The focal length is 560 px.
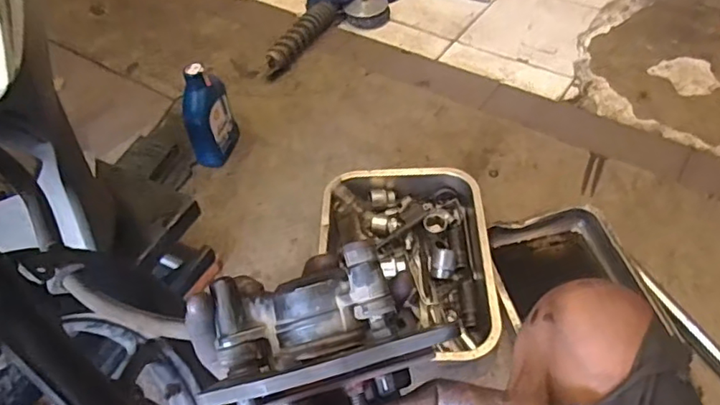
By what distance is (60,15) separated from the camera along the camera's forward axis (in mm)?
1637

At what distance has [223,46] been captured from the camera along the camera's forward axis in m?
1.519

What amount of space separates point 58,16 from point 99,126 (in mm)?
579

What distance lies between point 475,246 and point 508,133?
0.322 metres

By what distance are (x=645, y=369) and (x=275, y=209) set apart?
75.6 centimetres

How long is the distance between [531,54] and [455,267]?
74.8 centimetres

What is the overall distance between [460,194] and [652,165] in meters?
0.423

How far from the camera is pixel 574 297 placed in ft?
1.516

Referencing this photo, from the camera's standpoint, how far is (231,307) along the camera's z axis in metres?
0.277

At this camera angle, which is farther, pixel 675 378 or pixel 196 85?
pixel 196 85

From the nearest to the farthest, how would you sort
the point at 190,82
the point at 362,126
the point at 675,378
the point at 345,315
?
1. the point at 345,315
2. the point at 675,378
3. the point at 190,82
4. the point at 362,126

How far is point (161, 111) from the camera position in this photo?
52.55 inches

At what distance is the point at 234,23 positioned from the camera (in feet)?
5.216

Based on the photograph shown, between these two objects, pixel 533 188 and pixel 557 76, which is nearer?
pixel 533 188

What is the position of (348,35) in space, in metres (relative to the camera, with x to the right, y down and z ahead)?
(-0.029, -0.441, 1.486)

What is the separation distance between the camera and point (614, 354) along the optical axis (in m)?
0.431

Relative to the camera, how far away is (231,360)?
27.3 centimetres

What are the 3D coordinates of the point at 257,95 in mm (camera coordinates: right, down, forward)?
(-242, -252, 1331)

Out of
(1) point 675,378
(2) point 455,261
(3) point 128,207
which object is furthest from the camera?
(2) point 455,261

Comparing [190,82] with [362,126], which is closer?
[190,82]

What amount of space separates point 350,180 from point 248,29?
0.755 m

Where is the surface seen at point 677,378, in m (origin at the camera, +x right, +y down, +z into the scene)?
(0.241, 0.134, 0.427)

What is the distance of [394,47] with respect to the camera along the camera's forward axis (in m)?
1.446
